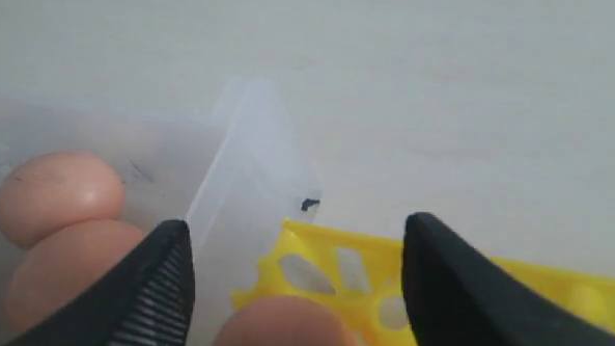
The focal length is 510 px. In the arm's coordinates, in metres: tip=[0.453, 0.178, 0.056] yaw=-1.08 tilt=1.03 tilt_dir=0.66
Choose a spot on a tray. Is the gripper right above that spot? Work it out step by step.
Tray: at (317, 263)
Going straight down, the gripper lands at: (352, 343)
Offset right in the picture ≈ -0.008 m
Offset up in the picture ≈ 0.025 m
Picture right, in the arm's axes = (cos(yaw), sin(yaw)) = (cos(-1.08), sin(-1.08)) = (0.471, -0.882)
Picture up, in the arm's axes = (-sin(yaw), cos(yaw)) = (0.882, 0.471)
Move = offset right · picture right + offset up · picture up = -0.008 · (0.471, -0.882) + 0.025 · (0.882, 0.471) = (0.018, 0.019) m
New position = tip + move = (0.453, 0.178) + (0.018, 0.019) = (0.471, 0.197) m
Length of the move = √(0.018² + 0.019²) = 0.026 m
Lined up (within 0.02 m)? 0.026 ≥ 0.02, so no
